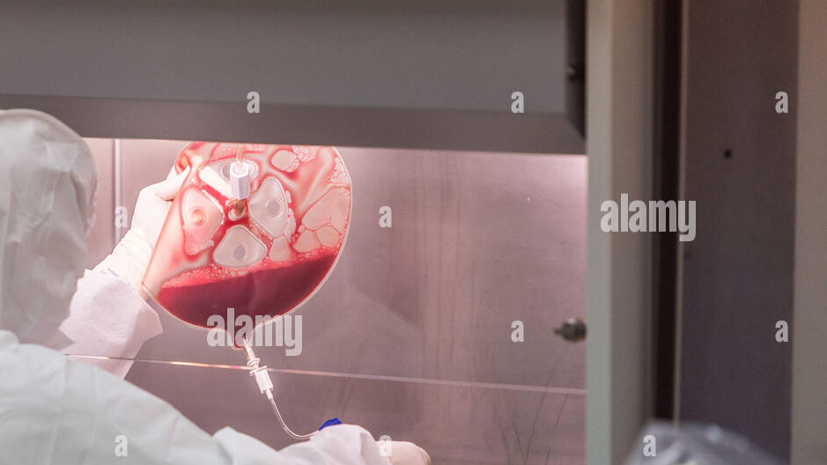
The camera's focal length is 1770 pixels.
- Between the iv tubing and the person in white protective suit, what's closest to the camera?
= person in white protective suit
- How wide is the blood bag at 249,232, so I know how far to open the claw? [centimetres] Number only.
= 27
